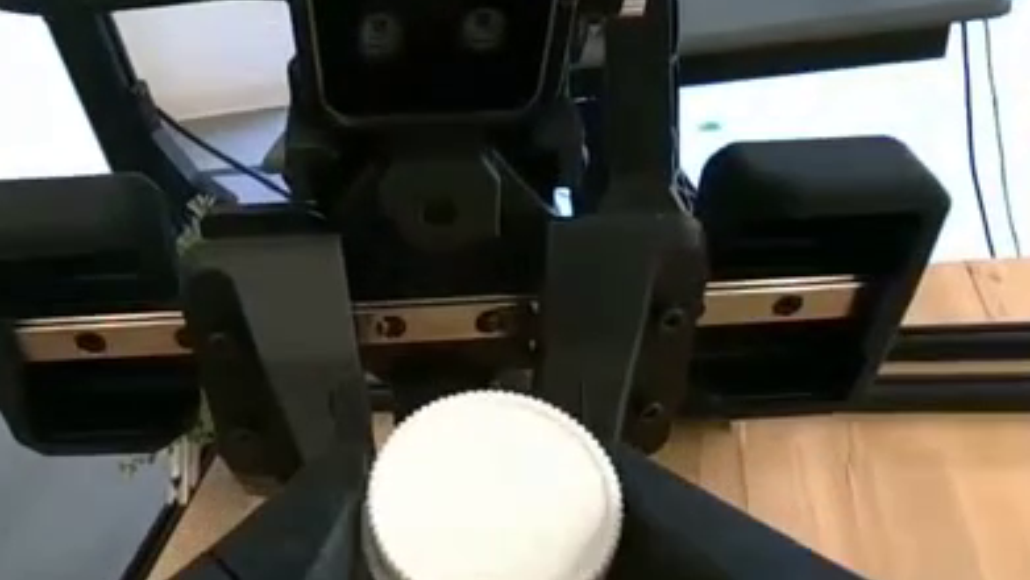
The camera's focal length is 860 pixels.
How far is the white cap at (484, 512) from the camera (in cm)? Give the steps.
True size ~ 2.6 cm
Endpoints: (376, 469), (608, 562)
Apparent size = sqrt((608 - 376)**2 + (562 - 469)**2) = 250 px
Distance = focal length * true size / apparent size = 860 * 2.6 / 250 = 8.9 cm
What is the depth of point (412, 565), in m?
0.09
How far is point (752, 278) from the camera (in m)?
0.17
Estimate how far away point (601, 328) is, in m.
0.14
